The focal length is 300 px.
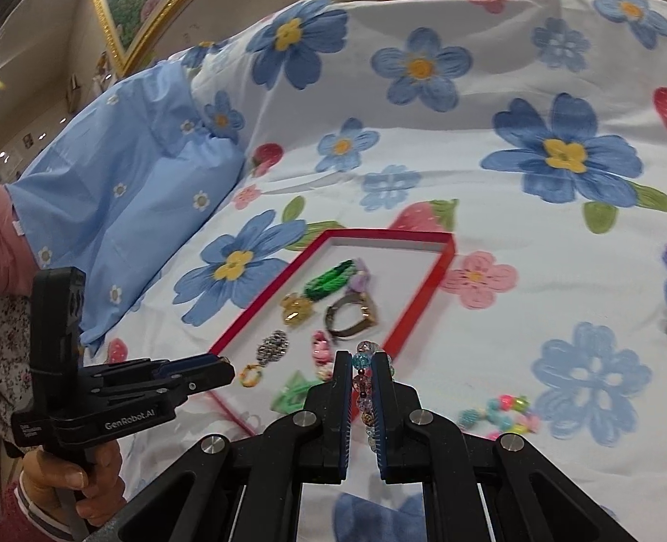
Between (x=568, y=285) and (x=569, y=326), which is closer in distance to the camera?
(x=569, y=326)

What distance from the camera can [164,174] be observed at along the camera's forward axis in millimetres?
715

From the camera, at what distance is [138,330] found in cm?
49.2

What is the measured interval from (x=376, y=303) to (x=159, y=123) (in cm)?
87.3

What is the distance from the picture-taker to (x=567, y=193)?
304mm

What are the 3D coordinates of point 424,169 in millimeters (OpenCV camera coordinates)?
(150, -172, 466)

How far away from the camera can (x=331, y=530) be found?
141 mm

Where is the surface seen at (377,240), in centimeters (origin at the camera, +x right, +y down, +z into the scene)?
(6.0, -4.2, 40.5)

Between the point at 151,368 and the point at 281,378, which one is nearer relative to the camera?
the point at 151,368

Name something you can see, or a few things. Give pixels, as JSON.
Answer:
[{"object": "small pastel bead bracelet", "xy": [502, 413]}, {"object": "glass bead bracelet", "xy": [364, 362]}]

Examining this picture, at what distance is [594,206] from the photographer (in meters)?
0.261

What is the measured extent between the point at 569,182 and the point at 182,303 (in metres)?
0.664

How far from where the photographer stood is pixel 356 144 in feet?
1.853

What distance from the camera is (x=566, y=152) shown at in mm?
346

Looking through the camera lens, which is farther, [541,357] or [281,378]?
[281,378]

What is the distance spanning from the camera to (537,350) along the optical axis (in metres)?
0.201

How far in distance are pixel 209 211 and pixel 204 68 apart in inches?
18.74

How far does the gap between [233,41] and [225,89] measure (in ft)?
0.592
